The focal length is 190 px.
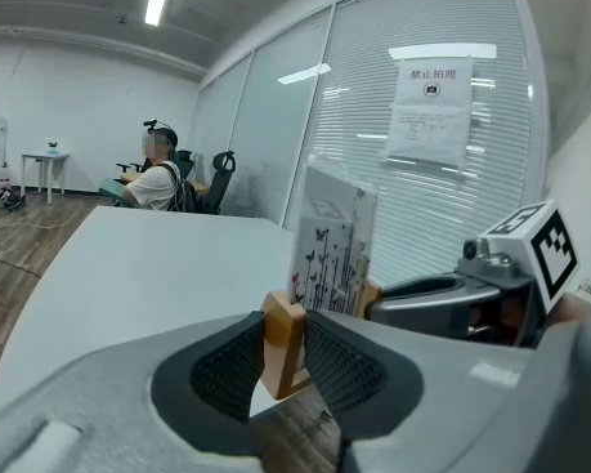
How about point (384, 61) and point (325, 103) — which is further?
point (325, 103)

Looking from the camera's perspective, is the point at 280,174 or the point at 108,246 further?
the point at 280,174

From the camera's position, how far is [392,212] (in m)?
0.782

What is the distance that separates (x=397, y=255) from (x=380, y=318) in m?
0.727

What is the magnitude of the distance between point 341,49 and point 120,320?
1562mm

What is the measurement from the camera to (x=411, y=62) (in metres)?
0.619

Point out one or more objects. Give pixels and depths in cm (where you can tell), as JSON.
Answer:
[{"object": "card", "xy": [332, 240]}, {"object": "wooden block", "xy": [282, 343], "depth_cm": 11.2}]

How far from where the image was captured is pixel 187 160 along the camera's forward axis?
292.7 cm

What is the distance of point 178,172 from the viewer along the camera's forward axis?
3.937 ft

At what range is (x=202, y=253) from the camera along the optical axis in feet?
2.053

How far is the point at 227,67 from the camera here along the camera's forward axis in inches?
83.66

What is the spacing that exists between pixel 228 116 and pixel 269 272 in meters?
2.149

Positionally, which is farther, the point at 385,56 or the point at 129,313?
the point at 385,56

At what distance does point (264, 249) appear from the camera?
2.667 feet

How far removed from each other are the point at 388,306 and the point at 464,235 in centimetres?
70.8

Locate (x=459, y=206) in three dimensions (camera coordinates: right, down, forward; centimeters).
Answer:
(60.5, -9.6, 59.5)

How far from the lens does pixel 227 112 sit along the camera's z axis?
6.557 feet

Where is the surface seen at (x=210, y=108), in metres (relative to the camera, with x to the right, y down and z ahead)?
(-1.332, -1.982, 2.508)
